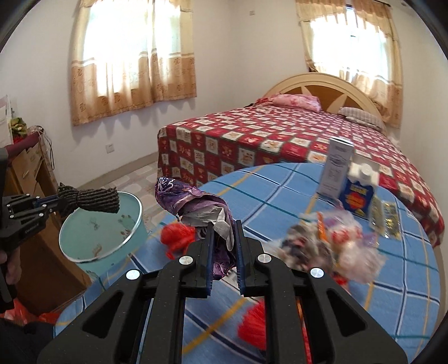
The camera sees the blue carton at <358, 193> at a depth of 0.270 metres.
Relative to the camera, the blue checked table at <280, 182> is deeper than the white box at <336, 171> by 0.077 metres.
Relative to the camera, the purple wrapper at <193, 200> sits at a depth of 0.132 metres.
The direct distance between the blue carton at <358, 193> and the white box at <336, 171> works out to 0.070 metres.
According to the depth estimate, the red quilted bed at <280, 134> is 0.754 metres from the camera.
